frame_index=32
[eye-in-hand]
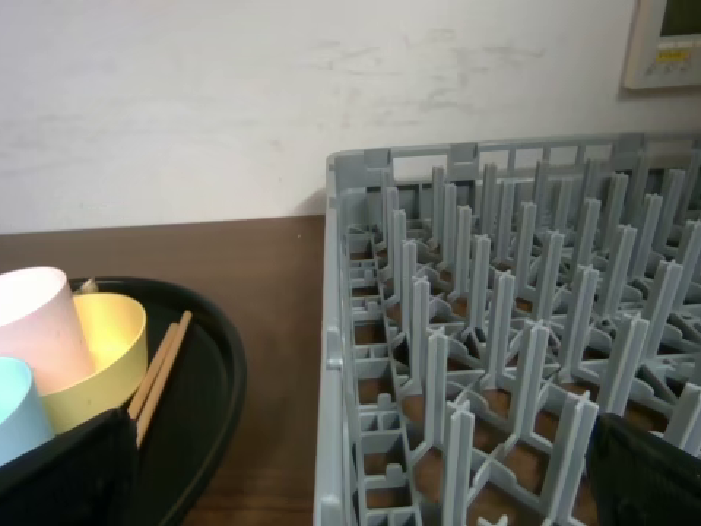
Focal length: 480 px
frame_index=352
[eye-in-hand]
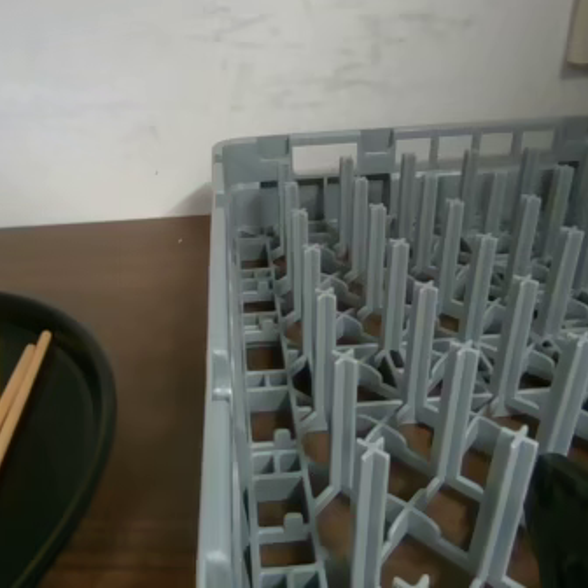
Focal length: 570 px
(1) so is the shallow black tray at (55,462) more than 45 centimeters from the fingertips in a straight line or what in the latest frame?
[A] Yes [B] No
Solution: [B]
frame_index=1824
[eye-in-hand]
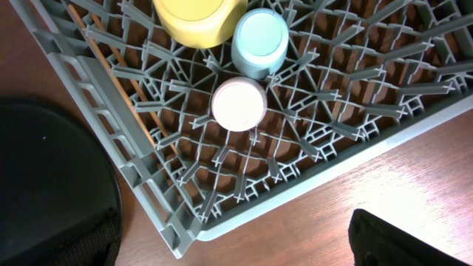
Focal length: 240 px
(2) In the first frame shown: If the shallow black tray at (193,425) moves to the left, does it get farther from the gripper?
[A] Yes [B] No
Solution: [A]
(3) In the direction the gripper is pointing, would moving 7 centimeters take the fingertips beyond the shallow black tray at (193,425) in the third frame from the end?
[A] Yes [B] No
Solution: [B]
